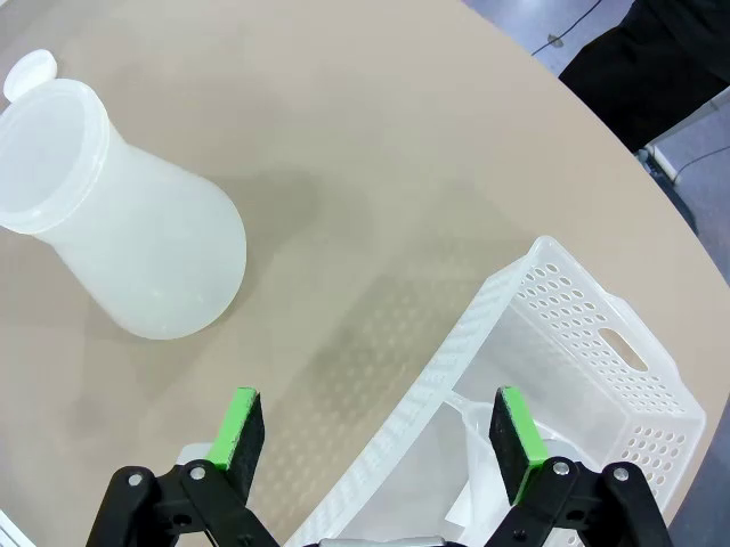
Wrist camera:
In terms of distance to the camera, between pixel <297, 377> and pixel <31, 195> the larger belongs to pixel <297, 377>.
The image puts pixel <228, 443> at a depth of 4.0 in.
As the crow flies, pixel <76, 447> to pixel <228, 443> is 8.3 in.
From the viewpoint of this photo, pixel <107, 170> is 3.9 in away.
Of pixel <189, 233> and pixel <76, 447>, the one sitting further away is pixel <76, 447>.
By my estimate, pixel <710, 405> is 12.5 in from the camera.
